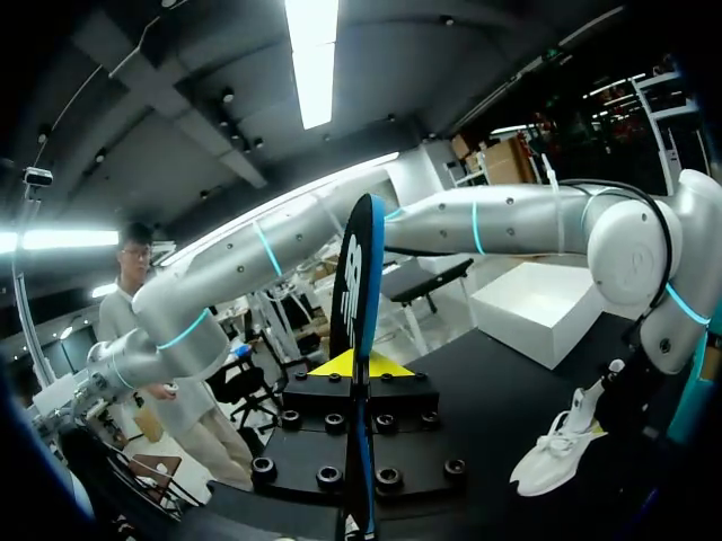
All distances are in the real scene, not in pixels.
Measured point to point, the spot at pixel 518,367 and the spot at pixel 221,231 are 541 centimeters apart.
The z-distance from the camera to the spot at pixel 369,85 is 300 centimeters.
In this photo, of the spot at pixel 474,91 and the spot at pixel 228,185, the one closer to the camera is the spot at pixel 474,91.
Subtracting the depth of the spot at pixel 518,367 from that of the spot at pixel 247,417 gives 142 centimeters.
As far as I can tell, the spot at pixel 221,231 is 452 centimeters from the camera.
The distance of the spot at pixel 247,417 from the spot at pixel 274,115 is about 394 centimeters.
